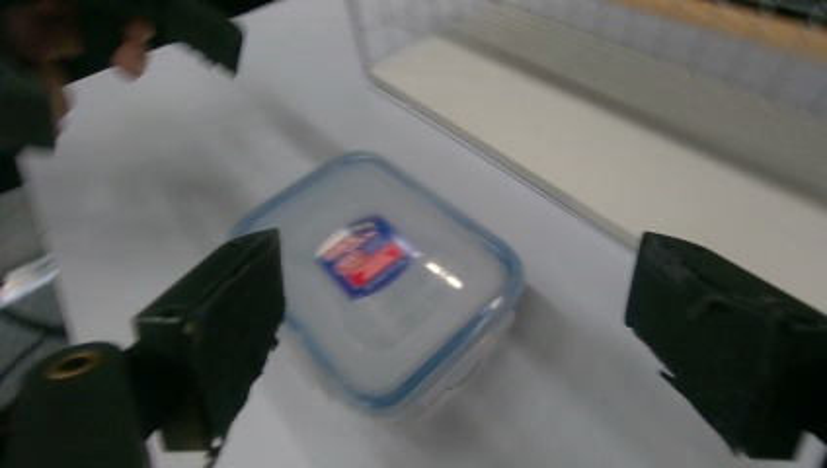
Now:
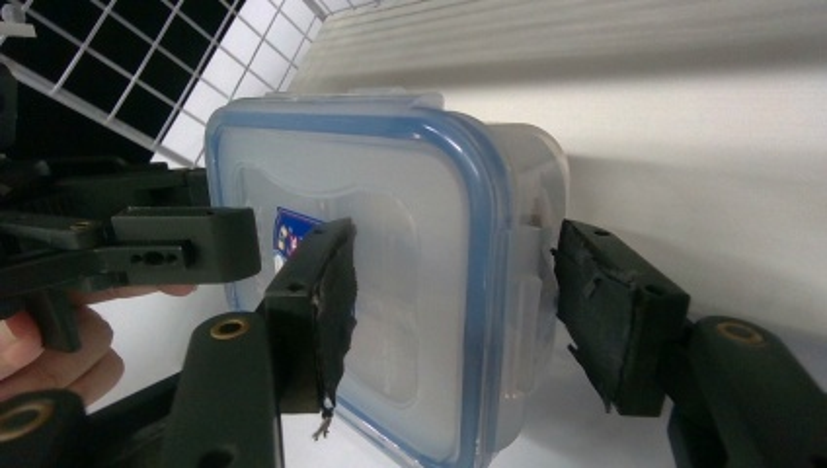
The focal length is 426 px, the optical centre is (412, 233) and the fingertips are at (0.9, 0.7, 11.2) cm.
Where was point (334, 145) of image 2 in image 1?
[584, 73]
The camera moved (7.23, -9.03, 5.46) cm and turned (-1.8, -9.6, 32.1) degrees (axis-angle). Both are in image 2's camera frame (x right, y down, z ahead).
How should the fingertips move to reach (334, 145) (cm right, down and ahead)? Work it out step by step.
Match in image 1: (584, 73)
Lens distortion: small
Without the rotation = (584, 73) rotated by (1.8, 9.6, -32.1) degrees = (544, -46)
Disparity in x = 544 - 334 = 210 px
Pixels from centre = 544 - 412 = 132 px
Depth = (focal length * move right - pixels from centre * move ahead) / disparity = (426 * 7.23 - 132 * 5.46) / 210 = (3079.98 - 720.72) / 210 = 2359.26 / 210 = 11.2 cm
Right of the camera = (x - centre x) * depth / focal length = (334 - 412) * 11.2 / 426 = -2.1 cm
Down from the camera = (y - centre y) * depth / focal length = (145 - 233) * 11.2 / 426 = -2.3 cm
Offset = (right, down, depth) - fingertips = (-2.1, -2.3, 11.2) - (0.9, 0.7, 11.2) = (-3.0, -3.0, 0.0) cm
Between the fingers? no
